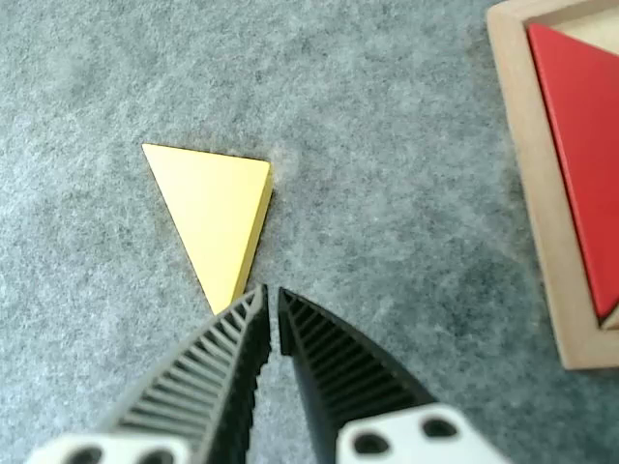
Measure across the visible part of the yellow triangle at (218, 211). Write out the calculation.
True span ≈ 4.3 cm
Edges: (177, 229), (273, 189)
Span in pixels = √((273 - 177)² + (229 - 189)²) = 104 px
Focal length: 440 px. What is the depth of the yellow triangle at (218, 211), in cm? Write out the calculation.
Distance from the camera = focal length · true span / span in pixels = 440 · 4.3 / 104 = 18.2 cm
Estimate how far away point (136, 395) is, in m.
0.08
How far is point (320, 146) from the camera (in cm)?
17.2
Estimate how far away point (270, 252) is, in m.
0.17
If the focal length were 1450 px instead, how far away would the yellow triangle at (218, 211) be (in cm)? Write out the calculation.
Distance from the camera = focal length · true span / span in pixels = 1450 · 4.3 / 104 = 60.0 cm
